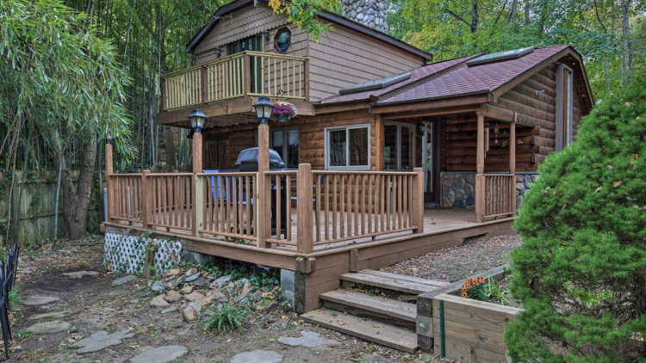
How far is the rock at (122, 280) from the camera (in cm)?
609.6
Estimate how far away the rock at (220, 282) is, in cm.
514.8
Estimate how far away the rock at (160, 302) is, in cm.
498.0
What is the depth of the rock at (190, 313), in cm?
446.9
